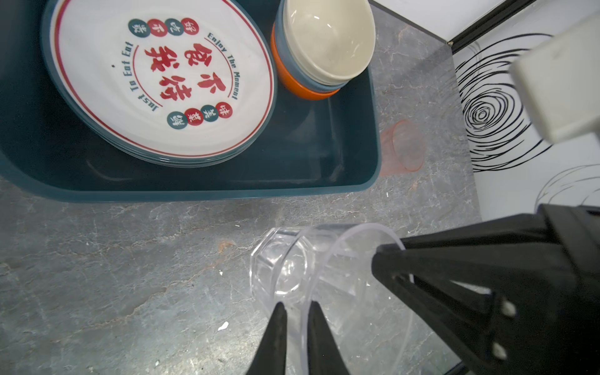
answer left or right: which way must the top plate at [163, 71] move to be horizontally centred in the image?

Right.

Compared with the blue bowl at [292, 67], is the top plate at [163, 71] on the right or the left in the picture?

Left.

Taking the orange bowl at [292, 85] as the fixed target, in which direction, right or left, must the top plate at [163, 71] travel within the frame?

Right.

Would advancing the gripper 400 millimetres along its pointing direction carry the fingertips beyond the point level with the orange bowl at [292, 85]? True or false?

True.

